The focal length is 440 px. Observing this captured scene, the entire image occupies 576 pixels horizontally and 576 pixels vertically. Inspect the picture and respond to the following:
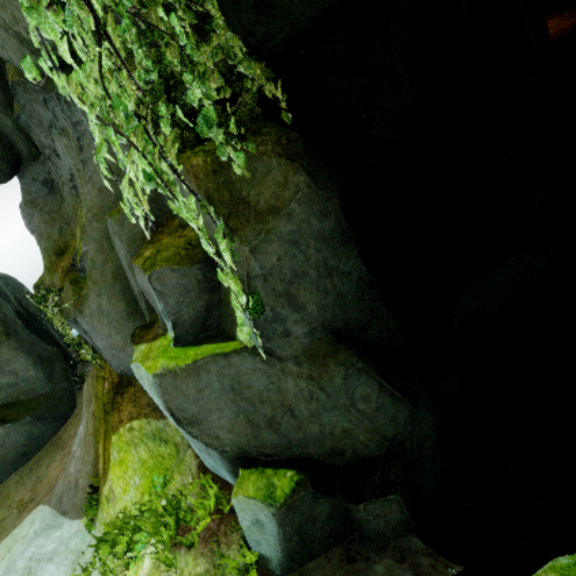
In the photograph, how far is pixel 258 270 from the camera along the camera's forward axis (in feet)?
15.9

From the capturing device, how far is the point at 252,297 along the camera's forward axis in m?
3.42

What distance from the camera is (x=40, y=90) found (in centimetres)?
704

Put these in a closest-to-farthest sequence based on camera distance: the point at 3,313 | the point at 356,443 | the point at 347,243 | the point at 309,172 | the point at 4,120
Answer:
the point at 309,172 → the point at 347,243 → the point at 356,443 → the point at 4,120 → the point at 3,313

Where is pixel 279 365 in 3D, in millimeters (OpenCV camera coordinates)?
(-121, 922, 5235)

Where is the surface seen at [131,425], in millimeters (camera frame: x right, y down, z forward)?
(-2899, 2518, 7815)

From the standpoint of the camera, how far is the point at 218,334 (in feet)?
18.7

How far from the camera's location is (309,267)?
16.3 feet

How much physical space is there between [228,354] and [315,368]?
1054mm

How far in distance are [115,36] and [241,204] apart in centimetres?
224

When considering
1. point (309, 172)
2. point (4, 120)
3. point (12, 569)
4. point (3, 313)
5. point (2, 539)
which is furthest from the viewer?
point (3, 313)

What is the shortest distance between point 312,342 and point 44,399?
11580mm

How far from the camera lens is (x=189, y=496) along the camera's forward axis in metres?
6.63

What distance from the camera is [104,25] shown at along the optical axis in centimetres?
223

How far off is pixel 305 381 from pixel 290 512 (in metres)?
1.46

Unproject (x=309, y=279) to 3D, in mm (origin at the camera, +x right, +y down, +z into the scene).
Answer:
(226, -98, 5011)

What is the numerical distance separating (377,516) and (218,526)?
7.46ft

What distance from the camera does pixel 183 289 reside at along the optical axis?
5.33 meters

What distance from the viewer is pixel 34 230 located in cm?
970

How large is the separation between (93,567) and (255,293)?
7.36m

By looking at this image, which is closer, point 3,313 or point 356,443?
point 356,443

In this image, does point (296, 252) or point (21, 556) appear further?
point (21, 556)

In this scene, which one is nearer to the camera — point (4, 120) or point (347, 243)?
point (347, 243)
